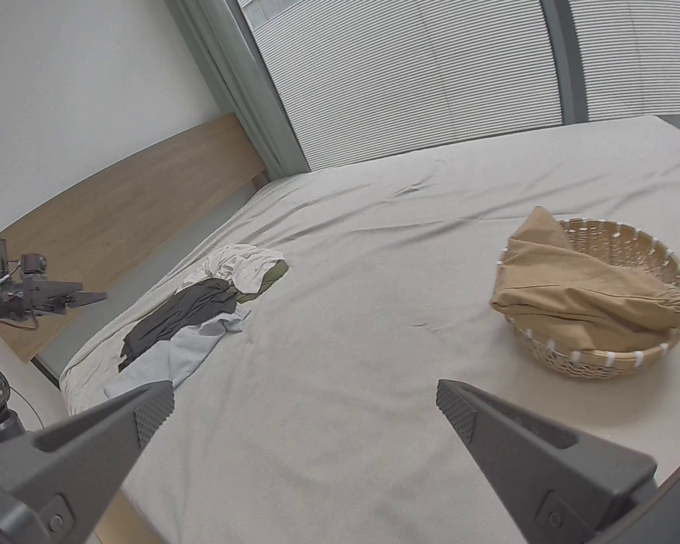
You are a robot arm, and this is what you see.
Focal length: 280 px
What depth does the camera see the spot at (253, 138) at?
about 142.1 cm
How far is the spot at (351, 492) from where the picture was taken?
about 28.8 cm
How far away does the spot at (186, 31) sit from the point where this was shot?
about 106.3 cm
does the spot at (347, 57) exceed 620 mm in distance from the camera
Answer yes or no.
yes
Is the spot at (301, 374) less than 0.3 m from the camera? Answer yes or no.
no
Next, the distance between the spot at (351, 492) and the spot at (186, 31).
about 193.3 cm
